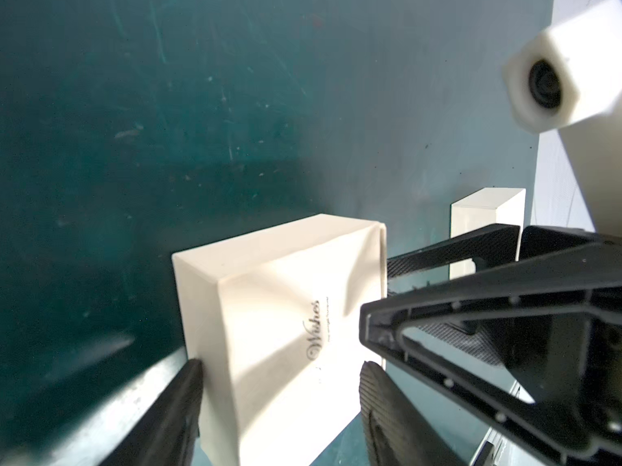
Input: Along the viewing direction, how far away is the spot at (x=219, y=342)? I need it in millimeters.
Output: Approximately 81 mm.
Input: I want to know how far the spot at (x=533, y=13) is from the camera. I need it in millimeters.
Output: Depth: 375 mm.
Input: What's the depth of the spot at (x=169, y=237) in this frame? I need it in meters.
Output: I'd estimate 0.091 m.
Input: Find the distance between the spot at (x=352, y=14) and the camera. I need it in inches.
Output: 5.5 in.
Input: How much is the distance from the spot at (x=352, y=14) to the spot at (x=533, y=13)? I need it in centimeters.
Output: 38.7 cm or so.
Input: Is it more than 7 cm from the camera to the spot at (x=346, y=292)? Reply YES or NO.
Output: YES.
